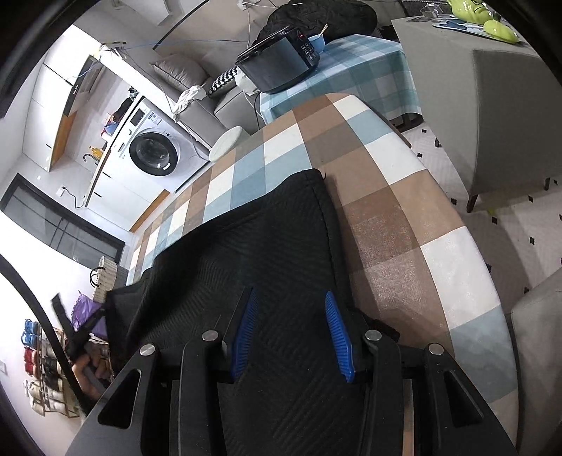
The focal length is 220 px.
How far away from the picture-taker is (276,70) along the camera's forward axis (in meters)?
0.676

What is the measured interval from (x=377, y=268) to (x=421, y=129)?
34.52 inches

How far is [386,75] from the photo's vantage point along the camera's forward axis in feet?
1.729

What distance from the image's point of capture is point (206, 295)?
217mm

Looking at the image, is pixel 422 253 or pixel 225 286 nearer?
pixel 422 253

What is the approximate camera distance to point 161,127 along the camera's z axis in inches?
60.48

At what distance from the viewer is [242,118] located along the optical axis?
1427mm

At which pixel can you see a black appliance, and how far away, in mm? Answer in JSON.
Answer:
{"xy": [281, 67], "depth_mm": 663}

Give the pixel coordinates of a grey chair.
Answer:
[492, 105]

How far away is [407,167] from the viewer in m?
0.171

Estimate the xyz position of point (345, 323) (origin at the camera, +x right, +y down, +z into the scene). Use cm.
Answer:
(2.4, 3.7, 8.8)

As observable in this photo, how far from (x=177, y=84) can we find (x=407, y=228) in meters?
2.188

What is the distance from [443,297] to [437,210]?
6.9 centimetres

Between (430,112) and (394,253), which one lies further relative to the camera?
(430,112)

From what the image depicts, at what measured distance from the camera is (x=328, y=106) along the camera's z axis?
28.4 cm

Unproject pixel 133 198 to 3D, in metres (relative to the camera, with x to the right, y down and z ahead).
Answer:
(-2.072, -0.565, 2.251)

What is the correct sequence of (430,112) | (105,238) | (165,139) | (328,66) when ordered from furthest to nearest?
(105,238), (165,139), (328,66), (430,112)

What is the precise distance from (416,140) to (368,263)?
816 millimetres

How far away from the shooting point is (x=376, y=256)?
157mm

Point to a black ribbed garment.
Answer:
(263, 228)
